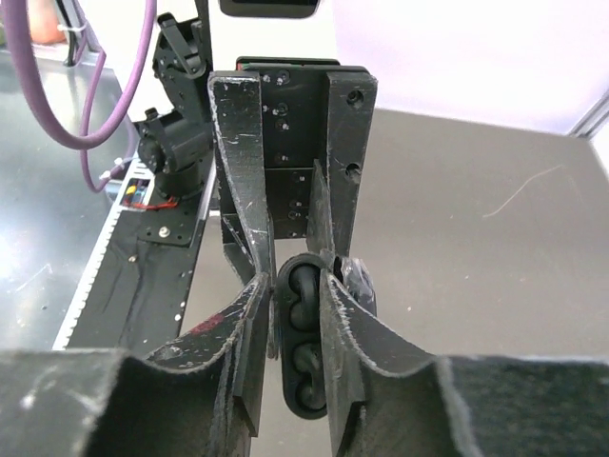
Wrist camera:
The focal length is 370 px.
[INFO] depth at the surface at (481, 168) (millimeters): 662
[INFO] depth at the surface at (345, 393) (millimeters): 74
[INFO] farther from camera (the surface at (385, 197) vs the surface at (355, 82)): surface at (385, 197)
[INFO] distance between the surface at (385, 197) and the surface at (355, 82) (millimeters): 446
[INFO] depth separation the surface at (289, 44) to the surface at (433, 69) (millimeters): 527
